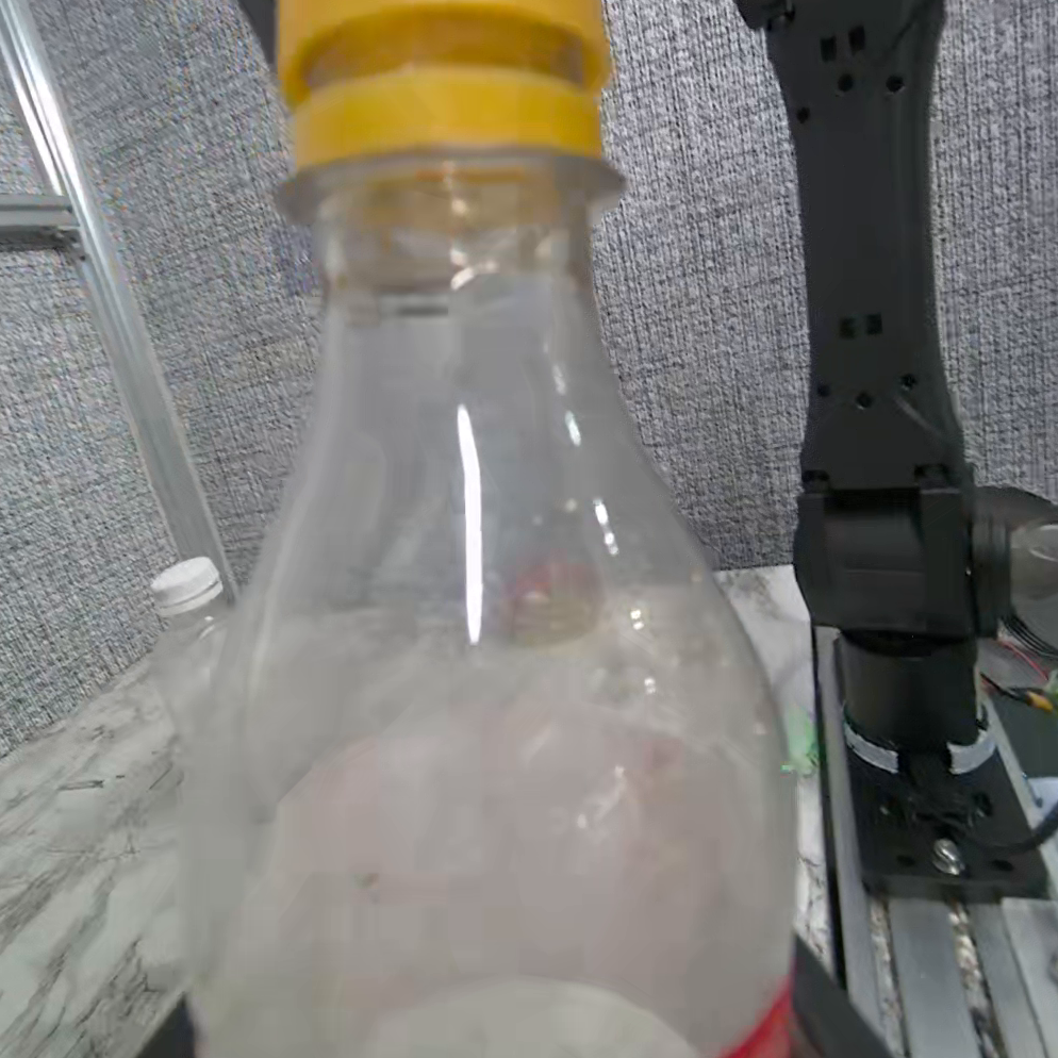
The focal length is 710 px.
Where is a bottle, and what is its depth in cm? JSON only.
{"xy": [187, 588], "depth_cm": 43.8}
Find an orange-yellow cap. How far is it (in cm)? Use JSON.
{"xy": [443, 43], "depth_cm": 5.4}
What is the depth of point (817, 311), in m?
0.312
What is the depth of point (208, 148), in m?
0.708
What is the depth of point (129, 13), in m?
0.689
